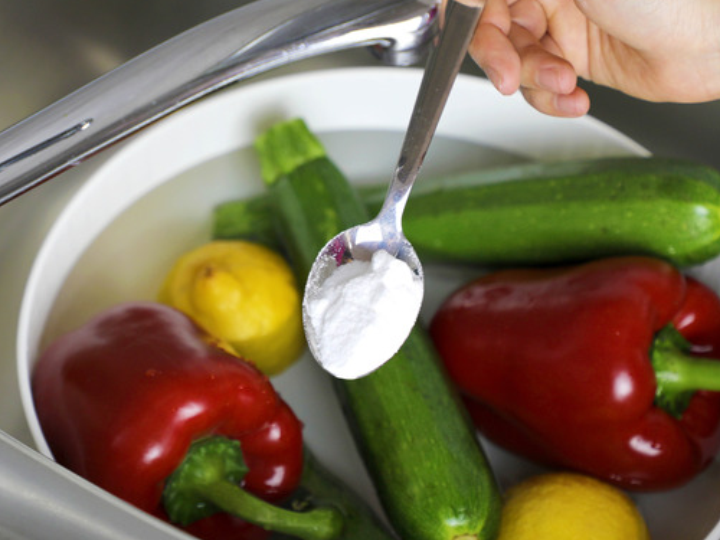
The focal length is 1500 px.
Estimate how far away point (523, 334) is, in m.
0.542
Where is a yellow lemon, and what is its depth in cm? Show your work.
Position in the image: (241, 300)
Endpoints: (183, 255), (303, 347)
Size in pixels = sqrt((303 - 183)^2 + (347 - 255)^2) = 151 px
Real size: about 5.6 cm
Distance = focal length * real size / size in pixels = 1500 * 5.6 / 151 = 55.6 cm
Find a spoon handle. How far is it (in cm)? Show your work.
Position in the image: (429, 107)
Endpoints: (383, 231), (464, 6)
Size in pixels = sqrt((464 - 383)^2 + (231 - 6)^2) = 239 px
Real size: about 7.0 cm
Distance = focal length * real size / size in pixels = 1500 * 7.0 / 239 = 43.9 cm
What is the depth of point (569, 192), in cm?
55.9
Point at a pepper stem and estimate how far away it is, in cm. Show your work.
Position in the image: (228, 494)
Endpoints: (174, 471), (339, 533)
Size in pixels = sqrt((339 - 174)^2 + (533 - 471)^2) = 176 px
Real size: about 6.0 cm
Distance = focal length * real size / size in pixels = 1500 * 6.0 / 176 = 51.1 cm
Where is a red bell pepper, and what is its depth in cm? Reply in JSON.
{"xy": [601, 367], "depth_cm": 52.4}
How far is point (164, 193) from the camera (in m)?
0.596
